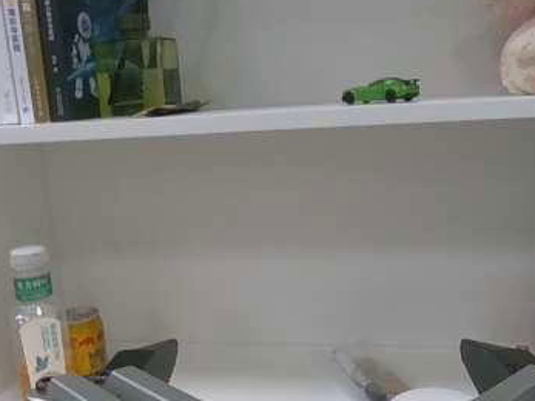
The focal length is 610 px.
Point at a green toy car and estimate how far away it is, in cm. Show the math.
Pixel: (381, 88)
Edge pixels: (342, 93), (419, 88)
Apparent size = sqrt((419 - 342)^2 + (93 - 88)^2) = 77 px
Real size ≈ 7.9 cm
Depth = focal length * real size / apparent size = 610 * 7.9 / 77 = 62.6 cm
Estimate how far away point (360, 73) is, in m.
0.785
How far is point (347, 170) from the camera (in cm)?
81.5
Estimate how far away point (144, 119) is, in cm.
60.2
